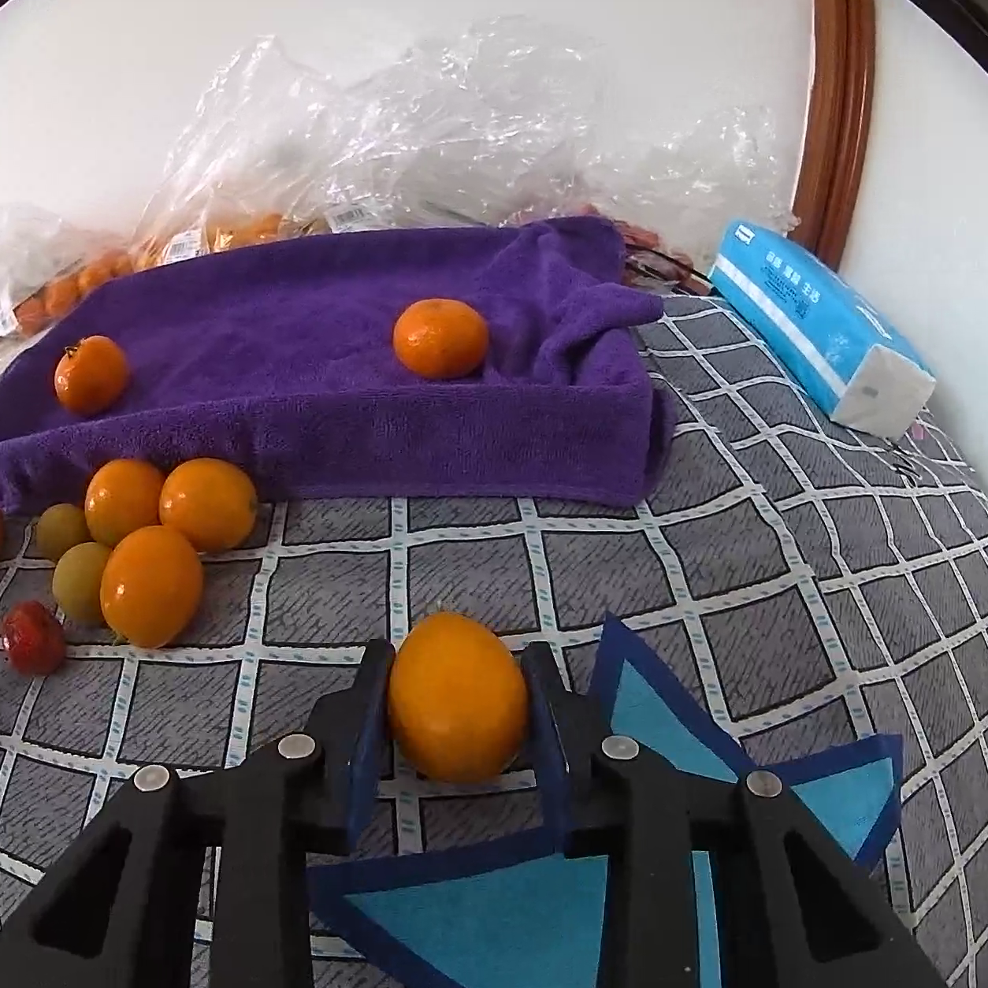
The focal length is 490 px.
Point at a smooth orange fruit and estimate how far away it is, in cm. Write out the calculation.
Location: (455, 687)
Opposite edges: (388, 697), (527, 697)
Size in the image = 527 - 388 = 139 px
Physical size ≈ 3.0 cm
Depth = focal length * physical size / size in the image = 490 * 3.0 / 139 = 10.6 cm
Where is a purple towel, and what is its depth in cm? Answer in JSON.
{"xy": [262, 360], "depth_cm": 22.0}
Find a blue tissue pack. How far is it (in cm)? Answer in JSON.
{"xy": [858, 367], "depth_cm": 16.8}
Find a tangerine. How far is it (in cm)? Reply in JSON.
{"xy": [438, 336], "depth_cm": 18.9}
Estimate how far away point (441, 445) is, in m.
0.151
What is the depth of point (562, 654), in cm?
12.6
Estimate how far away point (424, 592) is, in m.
0.139
